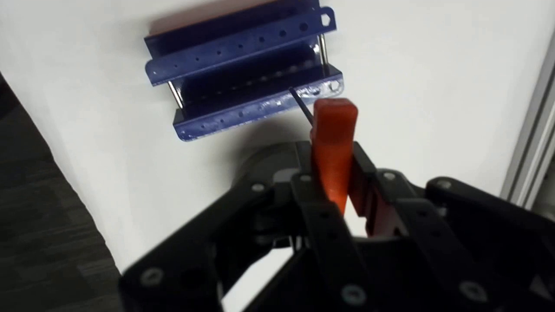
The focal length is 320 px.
- Where along the depth axis is the blue-purple tool box @ (245, 71), counting from the camera?
- The depth is 38.1 cm.
- how far the blue-purple tool box @ (245, 71) from the spot at pixel (440, 53)
- Approximately 26.9 cm.
- Need the farther of the spot at pixel (6, 198) and the spot at pixel (47, 115) from the camera.
- The spot at pixel (6, 198) is further.
- Please tell me the depth of the spot at pixel (275, 121) as seen from the camera.
- 44.1 cm from the camera.
- How far does the camera sit from the spot at pixel (17, 40)?
- Roughly 35.7 cm from the viewpoint.
